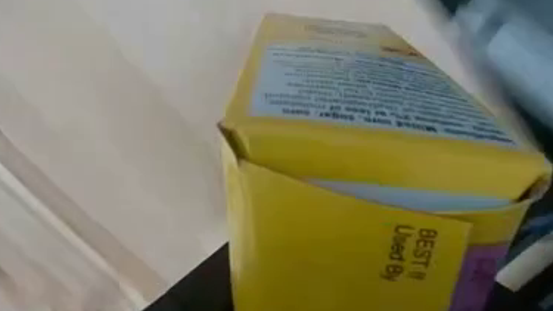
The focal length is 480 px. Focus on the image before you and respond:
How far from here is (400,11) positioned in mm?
247

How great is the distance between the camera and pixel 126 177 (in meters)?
0.255

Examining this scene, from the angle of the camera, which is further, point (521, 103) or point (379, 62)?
point (521, 103)

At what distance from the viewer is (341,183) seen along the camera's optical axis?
0.055 meters

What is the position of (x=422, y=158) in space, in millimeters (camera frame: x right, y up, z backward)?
(17, 0, -54)

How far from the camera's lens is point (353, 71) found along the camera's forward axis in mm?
85

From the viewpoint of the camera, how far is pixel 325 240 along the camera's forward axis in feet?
0.186

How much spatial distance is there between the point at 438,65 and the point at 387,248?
0.218 m

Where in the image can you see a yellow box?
[366, 243]

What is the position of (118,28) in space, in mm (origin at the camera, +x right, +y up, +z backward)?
(-78, 63, -240)

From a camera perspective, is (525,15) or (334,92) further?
(525,15)

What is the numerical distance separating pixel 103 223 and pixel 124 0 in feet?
0.380

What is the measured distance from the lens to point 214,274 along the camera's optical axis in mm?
80

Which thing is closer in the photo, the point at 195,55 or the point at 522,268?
the point at 195,55

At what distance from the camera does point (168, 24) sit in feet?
0.791

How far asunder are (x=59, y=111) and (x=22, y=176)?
4.0 cm

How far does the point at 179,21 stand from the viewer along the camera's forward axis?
0.791ft

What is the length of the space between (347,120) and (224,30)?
0.195 m
